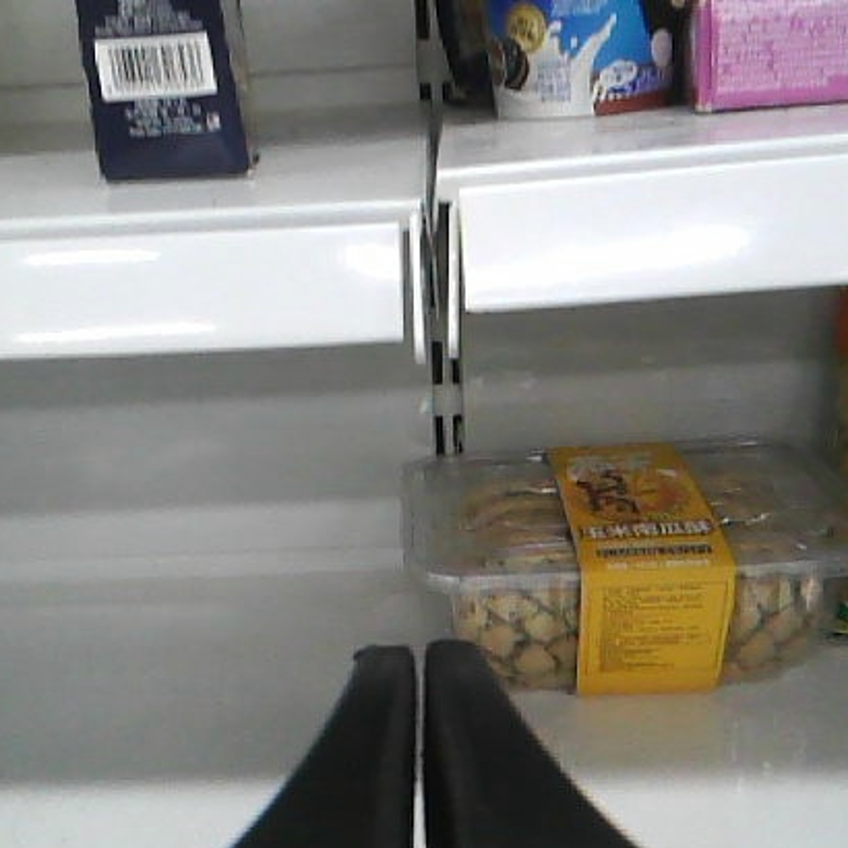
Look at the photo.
Tell me the width of the yellow label at (654, 557) in the real world.
=> Just about 70 mm.
